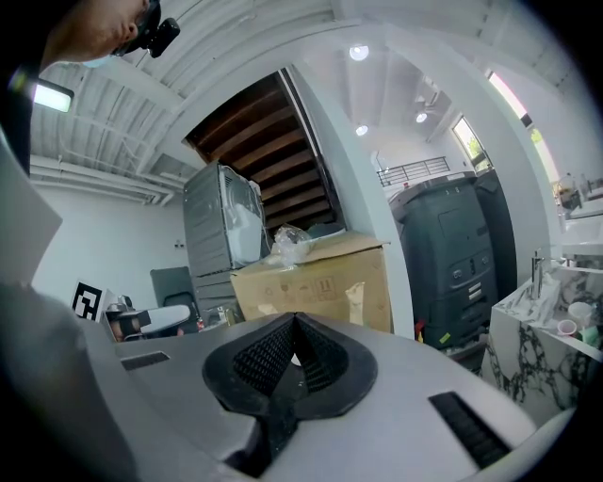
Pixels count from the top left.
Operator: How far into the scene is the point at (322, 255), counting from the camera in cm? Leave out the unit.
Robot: 39.6
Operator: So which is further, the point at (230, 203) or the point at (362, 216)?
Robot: point at (230, 203)
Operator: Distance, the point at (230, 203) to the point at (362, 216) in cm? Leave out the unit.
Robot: 87.7
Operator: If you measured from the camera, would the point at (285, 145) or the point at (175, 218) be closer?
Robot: point at (285, 145)
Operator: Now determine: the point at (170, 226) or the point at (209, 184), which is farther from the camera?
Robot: point at (170, 226)
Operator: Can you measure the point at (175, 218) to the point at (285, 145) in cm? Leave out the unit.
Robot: 228.6
